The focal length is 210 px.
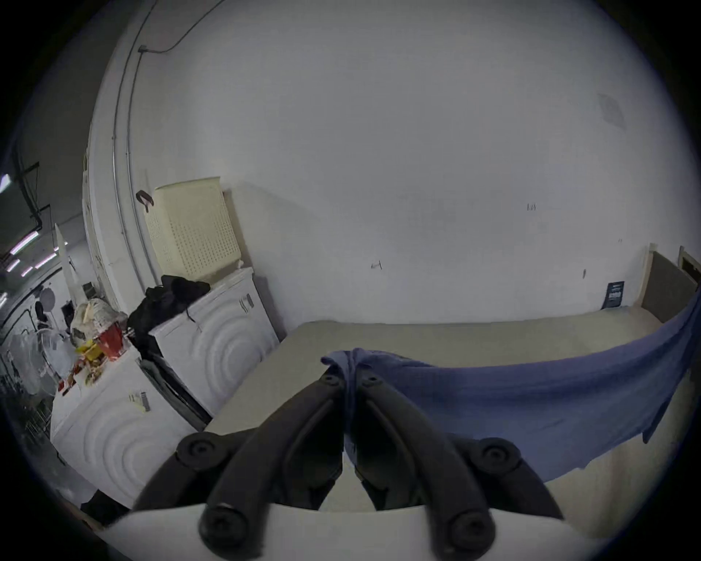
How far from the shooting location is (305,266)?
3.174 feet

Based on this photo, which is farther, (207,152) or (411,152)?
(207,152)

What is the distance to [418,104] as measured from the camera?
525mm

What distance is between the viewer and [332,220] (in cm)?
82.4

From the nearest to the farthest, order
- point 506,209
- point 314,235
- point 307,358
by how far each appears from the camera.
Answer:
point 506,209 → point 307,358 → point 314,235

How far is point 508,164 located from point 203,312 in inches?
49.28

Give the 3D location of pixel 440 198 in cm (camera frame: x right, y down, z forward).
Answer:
(31.8, -29.4, 65.3)

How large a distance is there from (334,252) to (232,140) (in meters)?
0.816

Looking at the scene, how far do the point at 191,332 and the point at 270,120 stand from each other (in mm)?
945

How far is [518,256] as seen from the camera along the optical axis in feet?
2.040

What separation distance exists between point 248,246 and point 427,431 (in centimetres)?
117.5

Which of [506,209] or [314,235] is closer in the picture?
[506,209]

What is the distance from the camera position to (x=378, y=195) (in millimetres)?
724

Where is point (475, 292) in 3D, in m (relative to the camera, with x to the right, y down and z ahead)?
(0.504, 0.046, 0.743)

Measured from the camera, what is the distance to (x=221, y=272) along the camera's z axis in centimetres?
86.6

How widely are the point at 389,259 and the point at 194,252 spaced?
2.693 feet

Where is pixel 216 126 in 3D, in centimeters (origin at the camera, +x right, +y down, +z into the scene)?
(-74.9, -86.1, 77.6)

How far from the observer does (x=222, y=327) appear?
0.745 metres

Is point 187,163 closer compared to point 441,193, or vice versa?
point 441,193

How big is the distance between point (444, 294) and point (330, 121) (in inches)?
32.87

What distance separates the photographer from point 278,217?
902 millimetres

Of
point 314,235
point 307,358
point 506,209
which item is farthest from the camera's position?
point 314,235

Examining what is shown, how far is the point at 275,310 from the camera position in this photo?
118.0 centimetres
